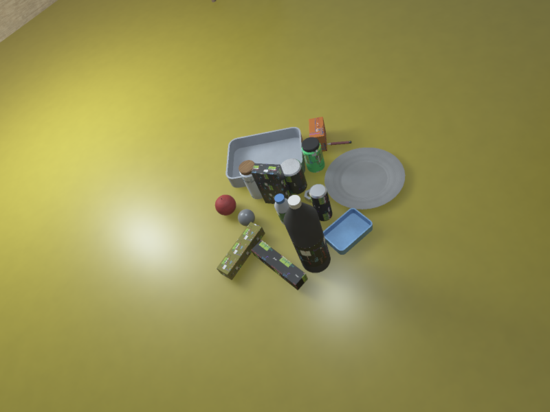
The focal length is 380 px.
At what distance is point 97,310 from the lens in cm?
123.2

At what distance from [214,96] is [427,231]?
111.9 centimetres

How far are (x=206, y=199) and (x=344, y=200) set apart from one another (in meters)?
0.504

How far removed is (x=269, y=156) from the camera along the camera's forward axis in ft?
4.681

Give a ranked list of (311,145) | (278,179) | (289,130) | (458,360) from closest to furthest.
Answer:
1. (458,360)
2. (278,179)
3. (311,145)
4. (289,130)

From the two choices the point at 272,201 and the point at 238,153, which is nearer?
the point at 272,201

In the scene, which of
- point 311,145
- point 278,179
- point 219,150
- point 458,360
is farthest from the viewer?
point 219,150

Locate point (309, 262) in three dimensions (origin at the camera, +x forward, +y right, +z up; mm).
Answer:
(1060, 95, -159)

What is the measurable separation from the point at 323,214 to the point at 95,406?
0.844m

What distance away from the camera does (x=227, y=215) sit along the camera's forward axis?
1.300 metres

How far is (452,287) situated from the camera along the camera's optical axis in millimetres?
991

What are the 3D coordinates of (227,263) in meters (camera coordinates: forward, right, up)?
(1.159, -0.144, -0.175)

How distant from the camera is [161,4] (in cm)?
245.1

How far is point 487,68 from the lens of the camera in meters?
1.403

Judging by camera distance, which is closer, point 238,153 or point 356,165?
point 356,165

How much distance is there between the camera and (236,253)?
1171 mm

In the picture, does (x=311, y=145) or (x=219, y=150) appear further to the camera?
(x=219, y=150)

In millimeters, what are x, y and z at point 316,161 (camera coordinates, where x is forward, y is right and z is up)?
(1273, 140, 151)

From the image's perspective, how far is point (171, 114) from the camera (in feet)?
5.713

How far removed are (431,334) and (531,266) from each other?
317mm

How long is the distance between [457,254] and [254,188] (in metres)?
0.644

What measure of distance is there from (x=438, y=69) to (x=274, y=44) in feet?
2.582

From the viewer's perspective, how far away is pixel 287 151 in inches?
55.80
